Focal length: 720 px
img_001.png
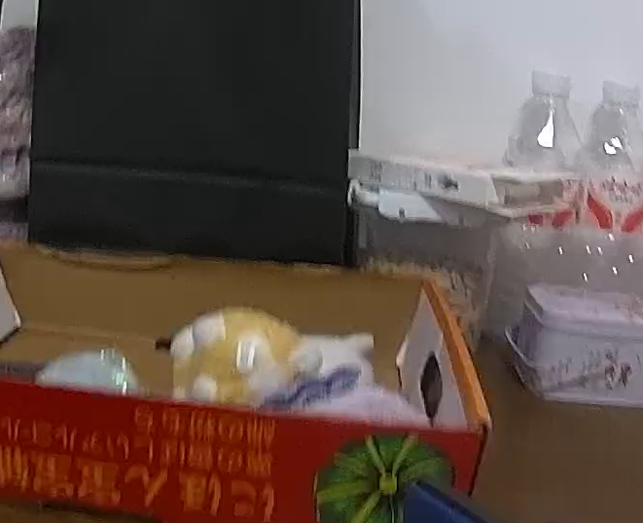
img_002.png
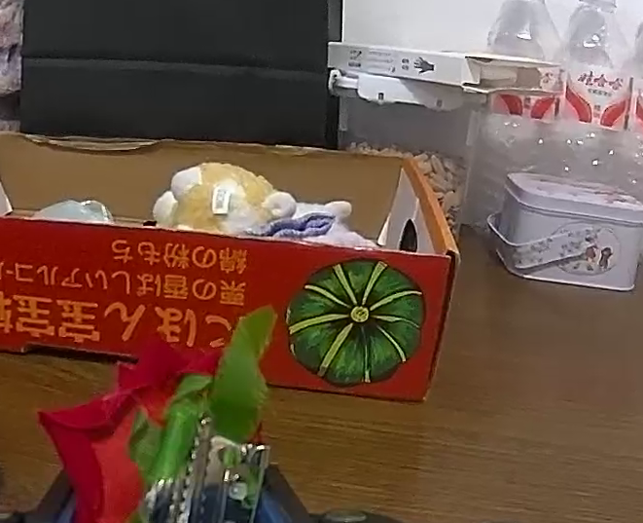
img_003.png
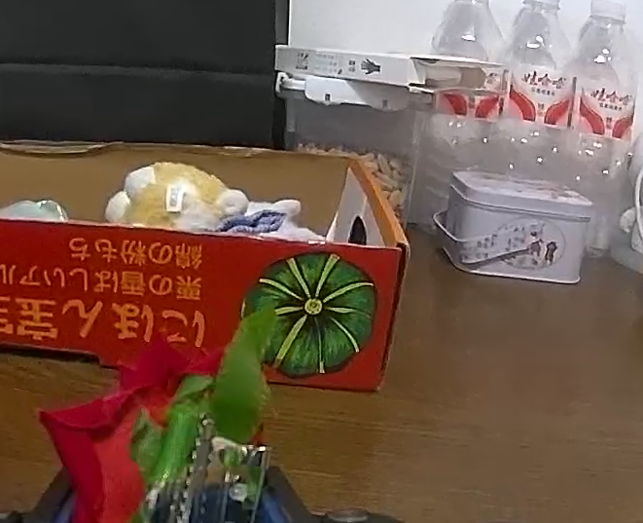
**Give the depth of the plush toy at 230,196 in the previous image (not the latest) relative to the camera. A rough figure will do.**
I'd say 349 mm.

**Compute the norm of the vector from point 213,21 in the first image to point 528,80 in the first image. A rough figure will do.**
About 272 mm, straight-line.

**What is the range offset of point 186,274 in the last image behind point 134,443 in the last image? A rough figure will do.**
Around 198 mm deeper.

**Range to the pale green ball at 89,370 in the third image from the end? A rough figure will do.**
Its depth is about 318 mm.

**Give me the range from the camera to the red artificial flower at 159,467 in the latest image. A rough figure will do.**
It's 112 mm away.

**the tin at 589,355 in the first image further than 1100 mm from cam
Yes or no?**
No

